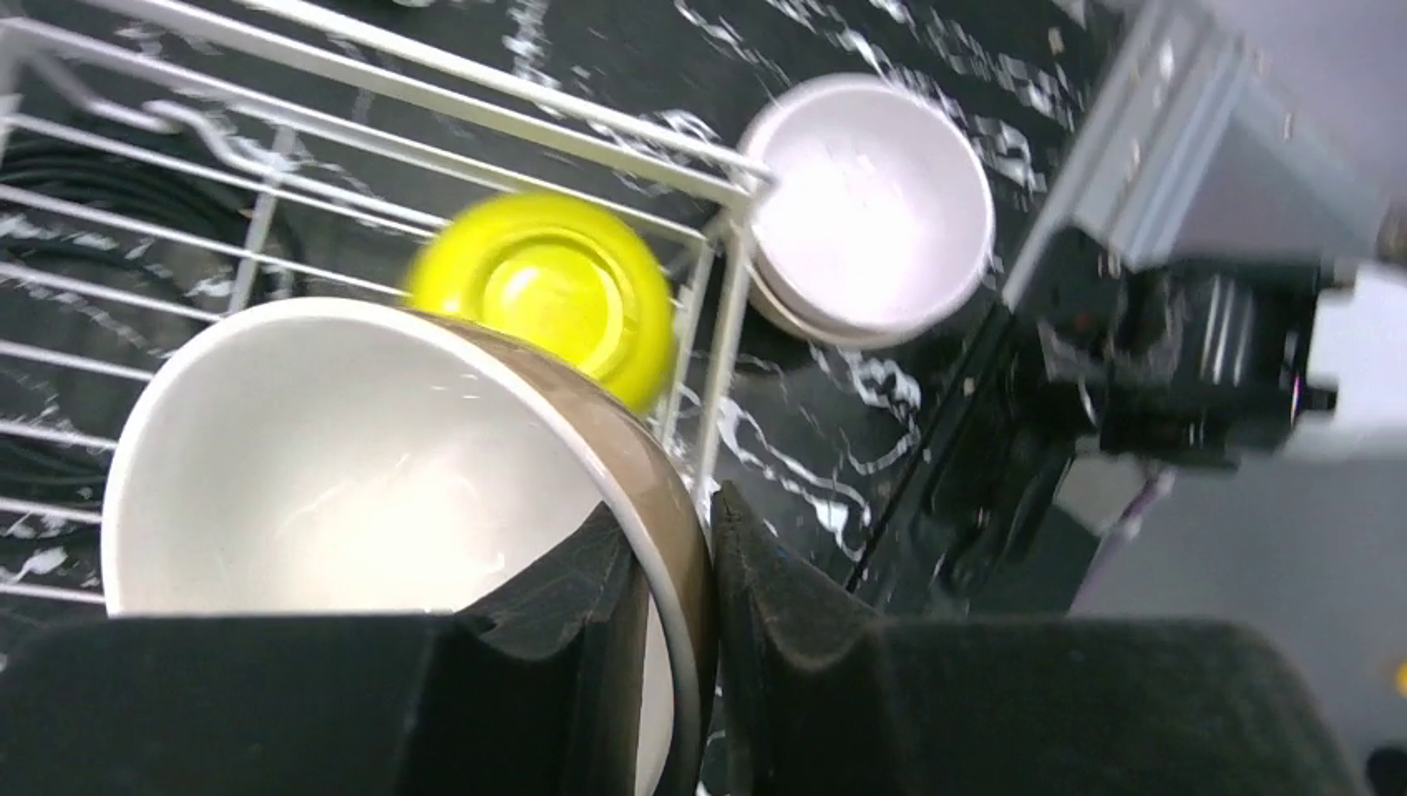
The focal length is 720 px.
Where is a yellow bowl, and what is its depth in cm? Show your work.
Position in the image: (540, 269)
Edge pixels: (445, 229), (670, 334)
Apparent size = sqrt((670 - 445)^2 + (334 - 229)^2) = 248 px
Physical size: about 8.7 cm
Distance from the camera = focal length * physical size / apparent size = 720 * 8.7 / 248 = 25.3 cm
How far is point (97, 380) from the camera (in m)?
0.286
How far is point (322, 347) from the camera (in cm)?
12.8
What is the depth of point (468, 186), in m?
0.332
